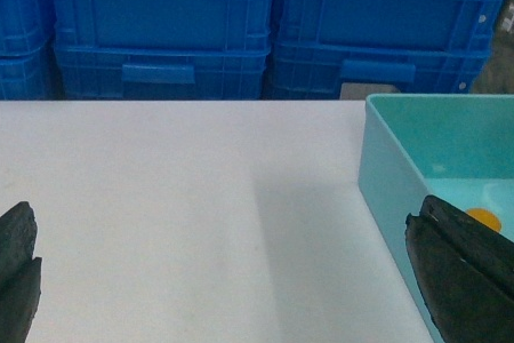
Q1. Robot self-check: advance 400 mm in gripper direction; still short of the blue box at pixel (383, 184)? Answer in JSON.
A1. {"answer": false}

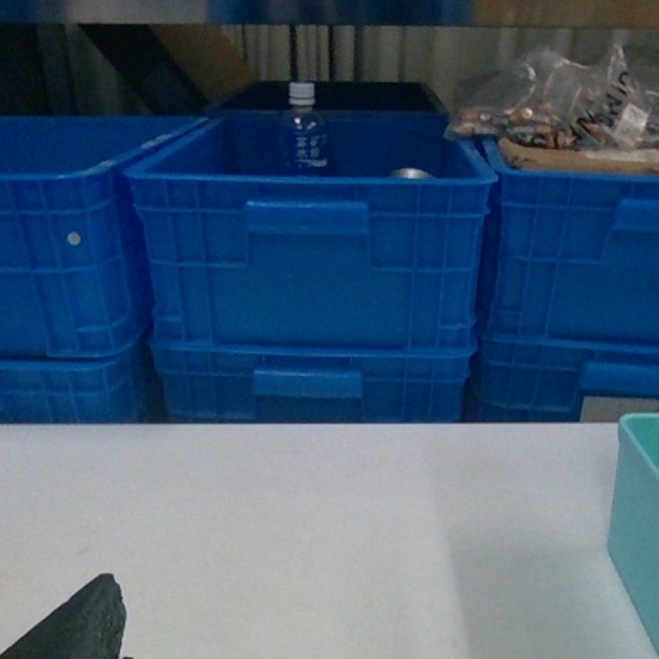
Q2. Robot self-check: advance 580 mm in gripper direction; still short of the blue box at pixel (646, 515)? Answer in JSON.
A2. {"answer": false}

